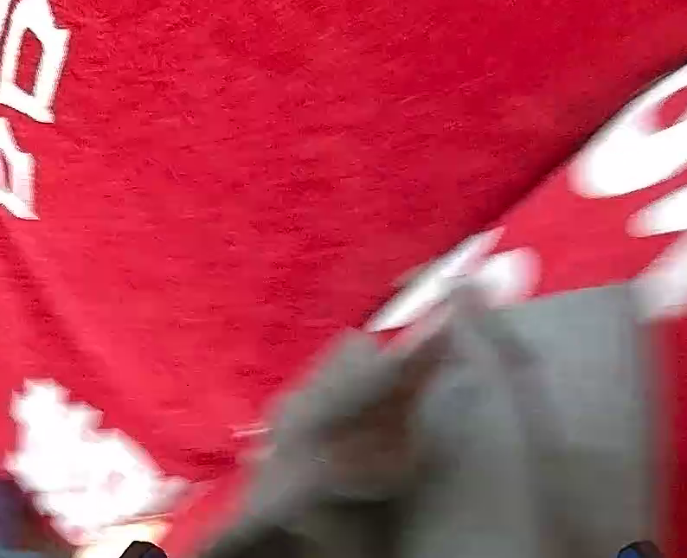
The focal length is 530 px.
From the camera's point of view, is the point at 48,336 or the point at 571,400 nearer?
the point at 571,400

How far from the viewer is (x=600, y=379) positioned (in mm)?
170

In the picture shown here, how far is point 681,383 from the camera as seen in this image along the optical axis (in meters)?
0.147

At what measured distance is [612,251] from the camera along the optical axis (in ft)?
0.696

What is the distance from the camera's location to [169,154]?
1.027ft

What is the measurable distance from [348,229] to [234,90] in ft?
0.349

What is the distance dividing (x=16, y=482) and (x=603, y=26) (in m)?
0.985

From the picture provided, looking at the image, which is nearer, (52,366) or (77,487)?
(52,366)

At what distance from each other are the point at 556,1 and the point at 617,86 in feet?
0.189

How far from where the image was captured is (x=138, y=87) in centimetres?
29.5

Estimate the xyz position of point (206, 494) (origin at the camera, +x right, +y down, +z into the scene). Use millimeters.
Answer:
(-173, 257, 601)

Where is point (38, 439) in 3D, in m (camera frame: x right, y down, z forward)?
(-0.434, 0.200, 0.637)

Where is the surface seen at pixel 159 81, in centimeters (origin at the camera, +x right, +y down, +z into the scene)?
(-10.8, -12.1, 28.9)

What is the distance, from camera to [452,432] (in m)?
0.205

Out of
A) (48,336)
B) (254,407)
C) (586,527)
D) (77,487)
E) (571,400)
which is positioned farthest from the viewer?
(77,487)

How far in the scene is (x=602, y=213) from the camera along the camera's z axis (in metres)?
0.230

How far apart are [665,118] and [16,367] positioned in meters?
0.683

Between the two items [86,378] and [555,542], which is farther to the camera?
[86,378]

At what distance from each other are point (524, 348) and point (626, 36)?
0.541ft

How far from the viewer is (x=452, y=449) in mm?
198

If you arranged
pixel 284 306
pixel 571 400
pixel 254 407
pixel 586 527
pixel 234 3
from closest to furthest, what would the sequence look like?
1. pixel 586 527
2. pixel 571 400
3. pixel 234 3
4. pixel 284 306
5. pixel 254 407

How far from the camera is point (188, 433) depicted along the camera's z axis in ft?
1.639
